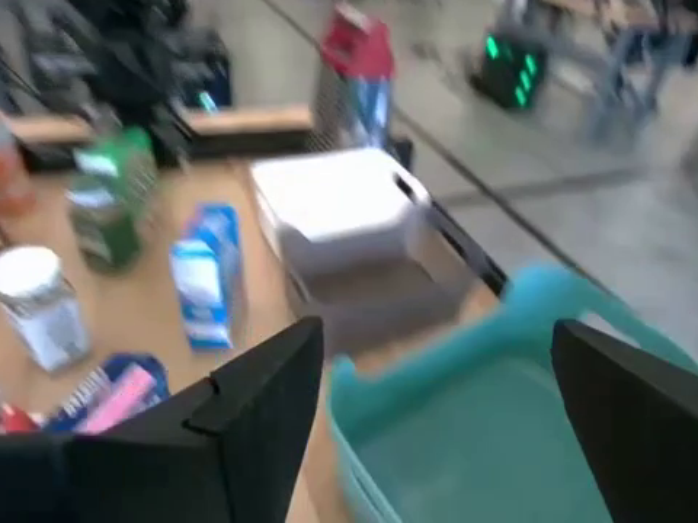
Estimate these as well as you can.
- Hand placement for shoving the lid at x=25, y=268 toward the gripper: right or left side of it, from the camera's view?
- Left
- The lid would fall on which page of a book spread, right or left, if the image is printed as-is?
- Left
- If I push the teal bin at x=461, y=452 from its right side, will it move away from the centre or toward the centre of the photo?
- Toward the centre
